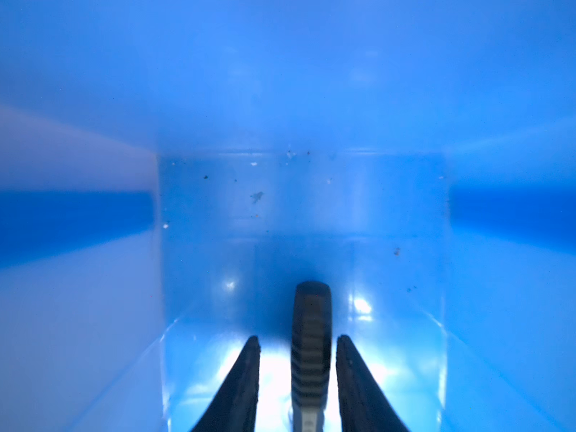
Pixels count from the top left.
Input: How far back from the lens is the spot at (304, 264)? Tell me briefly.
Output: The distance from the camera to the spot at (304, 264) is 10.8 centimeters.
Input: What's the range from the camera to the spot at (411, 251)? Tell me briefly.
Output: Along the camera's viewing axis, the spot at (411, 251) is 10.6 centimeters out.
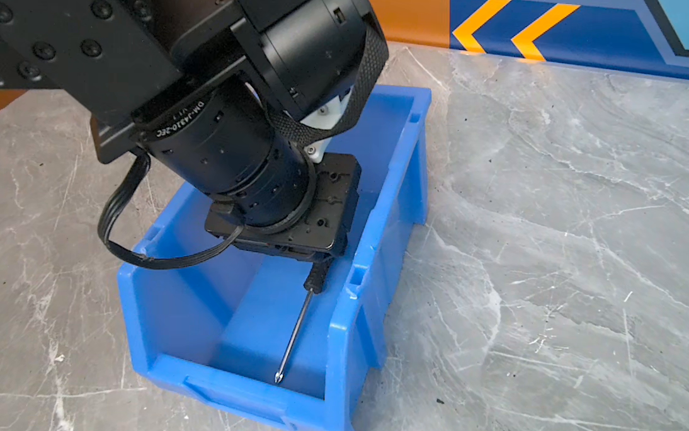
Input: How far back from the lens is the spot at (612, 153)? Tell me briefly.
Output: The distance from the camera to the spot at (612, 153) is 40.4 centimeters.
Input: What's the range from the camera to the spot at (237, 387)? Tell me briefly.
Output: Along the camera's viewing axis, the spot at (237, 387) is 27.1 centimeters out.
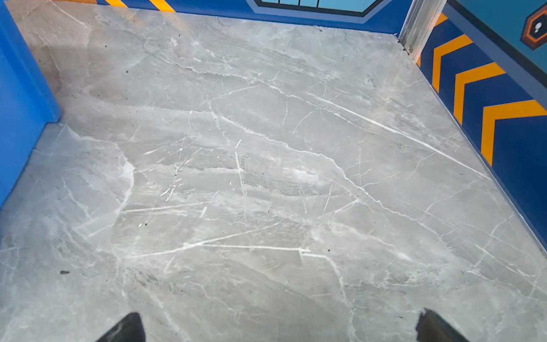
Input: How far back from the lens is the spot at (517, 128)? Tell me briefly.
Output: The distance from the camera to the spot at (517, 128) is 33.8 centimeters.
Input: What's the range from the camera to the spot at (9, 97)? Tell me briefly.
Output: Along the camera's viewing axis, the spot at (9, 97) is 22.6 centimeters out.
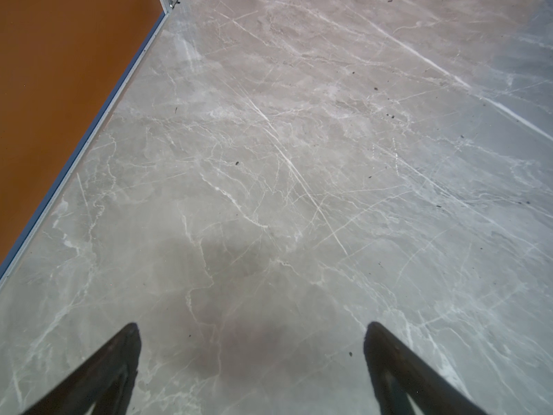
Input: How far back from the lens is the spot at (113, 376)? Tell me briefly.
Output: The distance from the camera to the spot at (113, 376) is 7.2 centimeters.
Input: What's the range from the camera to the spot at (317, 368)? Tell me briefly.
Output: Along the camera's viewing axis, the spot at (317, 368) is 15.9 centimeters out.
